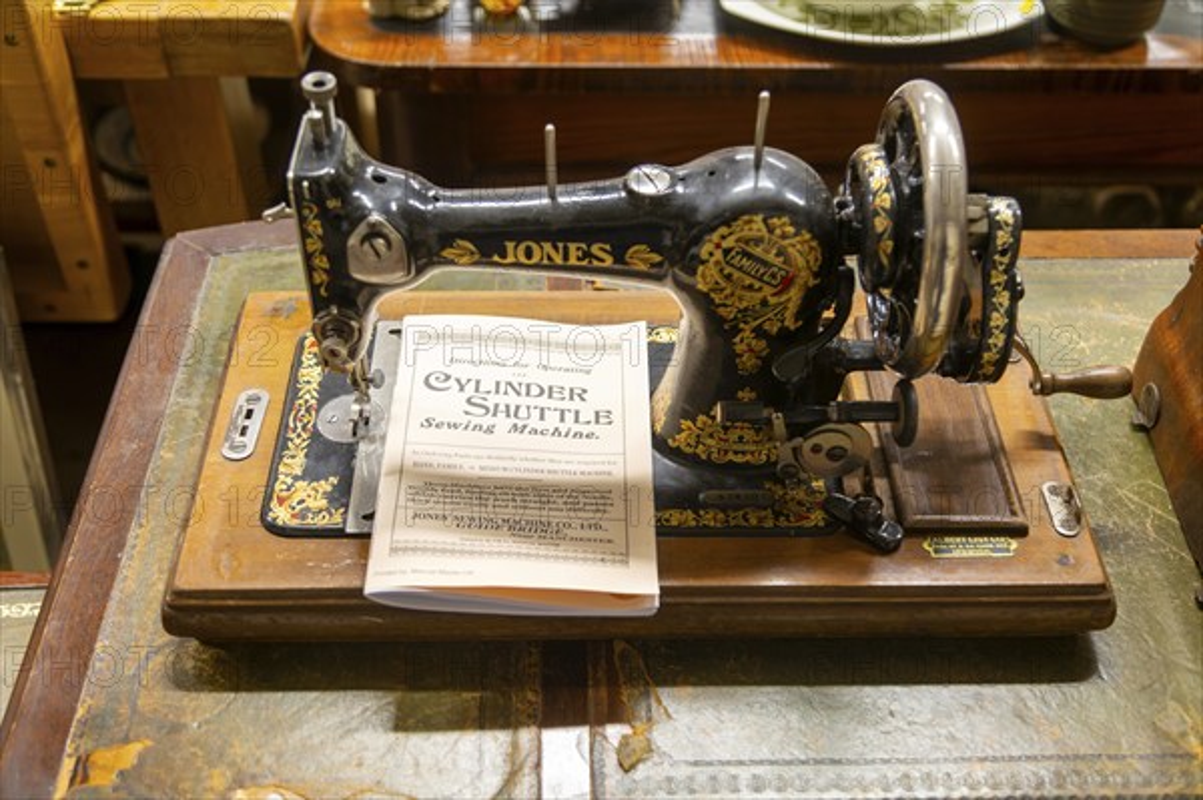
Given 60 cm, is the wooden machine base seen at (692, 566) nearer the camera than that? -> nope
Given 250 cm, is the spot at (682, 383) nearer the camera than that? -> yep
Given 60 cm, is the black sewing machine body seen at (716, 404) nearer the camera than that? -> nope
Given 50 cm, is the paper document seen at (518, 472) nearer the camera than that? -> nope
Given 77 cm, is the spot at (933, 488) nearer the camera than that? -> nope
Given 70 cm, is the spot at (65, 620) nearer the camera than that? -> nope
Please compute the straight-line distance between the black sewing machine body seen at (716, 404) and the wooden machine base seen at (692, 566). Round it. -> About 9 cm, straight-line.
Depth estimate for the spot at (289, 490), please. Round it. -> The depth is 109 cm.
